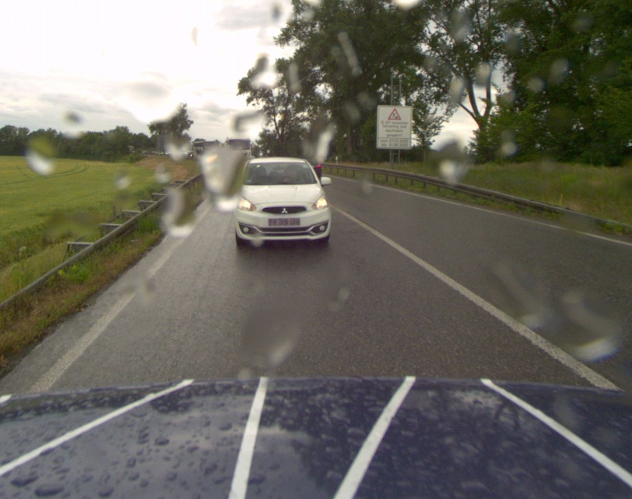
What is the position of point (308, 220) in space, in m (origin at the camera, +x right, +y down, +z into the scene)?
(-0.17, -0.51, 7.26)

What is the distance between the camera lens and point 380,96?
2662 inches

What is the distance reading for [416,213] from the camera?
40.1 feet

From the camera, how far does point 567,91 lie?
1752 inches

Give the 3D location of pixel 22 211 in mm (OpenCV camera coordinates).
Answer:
(-12703, -1526, 17311)

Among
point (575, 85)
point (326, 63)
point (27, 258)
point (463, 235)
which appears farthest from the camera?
point (326, 63)

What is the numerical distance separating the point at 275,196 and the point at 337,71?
52360mm

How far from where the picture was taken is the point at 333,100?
59.1 meters

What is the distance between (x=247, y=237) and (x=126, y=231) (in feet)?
7.64

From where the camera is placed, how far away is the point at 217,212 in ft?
41.2

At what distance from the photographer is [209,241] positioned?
8309 millimetres

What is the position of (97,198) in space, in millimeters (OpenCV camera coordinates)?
(-11789, -2619, 21954)

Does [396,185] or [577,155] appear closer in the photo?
[396,185]

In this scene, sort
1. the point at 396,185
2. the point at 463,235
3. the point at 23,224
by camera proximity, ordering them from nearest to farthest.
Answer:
1. the point at 463,235
2. the point at 23,224
3. the point at 396,185

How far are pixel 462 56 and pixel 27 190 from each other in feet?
147

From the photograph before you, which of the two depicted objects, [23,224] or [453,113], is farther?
[453,113]

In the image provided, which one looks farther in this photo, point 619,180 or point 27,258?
point 619,180

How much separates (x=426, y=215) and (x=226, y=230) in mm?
5303

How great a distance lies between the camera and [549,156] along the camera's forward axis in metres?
44.2

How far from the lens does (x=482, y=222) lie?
10.8 metres

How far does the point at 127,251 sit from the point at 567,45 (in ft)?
160

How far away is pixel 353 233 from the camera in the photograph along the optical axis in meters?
9.07

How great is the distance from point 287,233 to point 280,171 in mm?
1705
